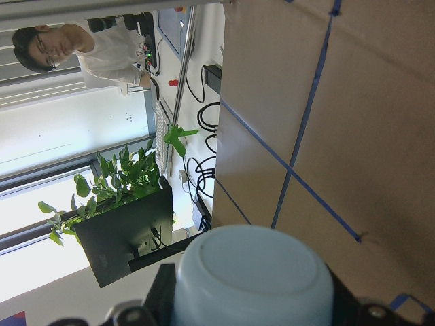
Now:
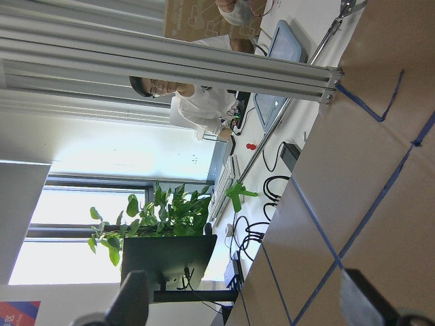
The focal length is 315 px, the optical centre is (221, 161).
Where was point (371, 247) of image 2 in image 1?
[318, 145]
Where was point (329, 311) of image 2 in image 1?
[296, 220]
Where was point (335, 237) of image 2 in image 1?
[281, 147]
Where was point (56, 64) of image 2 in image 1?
out of view
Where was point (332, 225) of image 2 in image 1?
[275, 136]
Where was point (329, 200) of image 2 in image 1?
[265, 111]
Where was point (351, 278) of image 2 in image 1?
on the gripper
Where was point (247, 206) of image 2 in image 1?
[192, 146]
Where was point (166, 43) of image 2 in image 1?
out of view
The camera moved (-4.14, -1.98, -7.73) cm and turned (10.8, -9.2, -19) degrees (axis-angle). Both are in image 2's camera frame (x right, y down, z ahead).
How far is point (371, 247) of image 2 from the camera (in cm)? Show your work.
Match in image 1: (318, 145)
Lens distortion: small
With the camera's turn undone = (318, 145) rotated by (-10.8, 9.2, 19) degrees = (368, 249)
Disparity in x = 368 − 371 = -3 px, too small to triangulate
Depth ≈ 51.8 cm
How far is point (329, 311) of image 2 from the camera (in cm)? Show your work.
Match in image 1: (296, 220)
Lens distortion: small
With the camera's turn undone = (296, 220) rotated by (-10.8, 9.2, 19) degrees = (321, 321)
Disparity in y = 321 − 311 = 10 px
Pixels from centre = 321 − 161 = 160 px
Depth = (focal length × move down − pixels from centre × move ahead) / disparity = (315 × (-1.98) − 160 × (-7.73)) / 10 = (-623.7 − (-1236.8)) / 10 = 613.1 / 10 = 61.3 cm
